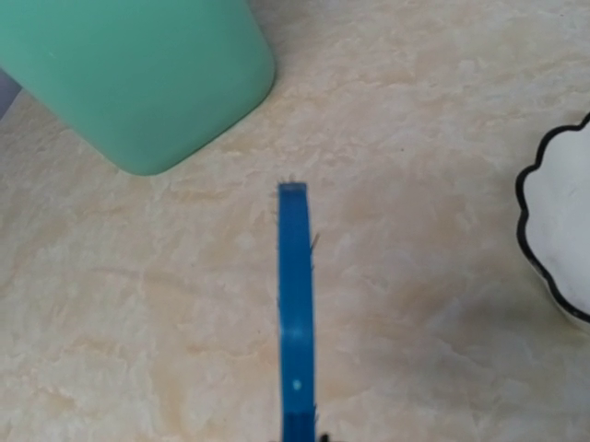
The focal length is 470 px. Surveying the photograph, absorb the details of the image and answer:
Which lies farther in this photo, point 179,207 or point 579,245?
point 179,207

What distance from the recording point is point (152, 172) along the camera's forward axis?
42.2 cm

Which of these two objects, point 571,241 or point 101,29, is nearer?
point 571,241

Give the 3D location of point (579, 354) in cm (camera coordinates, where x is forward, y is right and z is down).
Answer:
(21.3, 14.8, 6.8)

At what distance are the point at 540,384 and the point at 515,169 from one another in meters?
0.136

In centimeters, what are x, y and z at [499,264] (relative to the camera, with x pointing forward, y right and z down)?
(25.7, 12.0, 2.5)

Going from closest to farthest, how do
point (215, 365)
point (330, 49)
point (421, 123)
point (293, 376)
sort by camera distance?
point (293, 376) < point (215, 365) < point (421, 123) < point (330, 49)

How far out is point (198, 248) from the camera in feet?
1.175

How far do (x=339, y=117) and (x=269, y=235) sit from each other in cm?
11.4

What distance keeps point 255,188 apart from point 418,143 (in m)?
0.129

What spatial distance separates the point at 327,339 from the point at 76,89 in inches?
10.02

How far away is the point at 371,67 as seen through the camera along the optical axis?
0.389m

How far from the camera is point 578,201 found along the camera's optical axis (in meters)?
0.246

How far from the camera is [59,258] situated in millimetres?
426

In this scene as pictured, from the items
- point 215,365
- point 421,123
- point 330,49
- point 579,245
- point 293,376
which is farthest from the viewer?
point 330,49

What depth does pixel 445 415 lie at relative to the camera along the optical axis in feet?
0.741

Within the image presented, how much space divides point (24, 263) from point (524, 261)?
45.5cm

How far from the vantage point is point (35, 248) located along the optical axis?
0.453 m

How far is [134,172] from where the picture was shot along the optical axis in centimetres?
42.4

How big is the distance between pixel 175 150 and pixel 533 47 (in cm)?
31.0

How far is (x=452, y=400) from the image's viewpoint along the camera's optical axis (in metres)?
0.229

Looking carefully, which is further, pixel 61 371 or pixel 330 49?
pixel 330 49

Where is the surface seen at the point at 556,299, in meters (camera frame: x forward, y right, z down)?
(0.192, 0.119, 0.035)
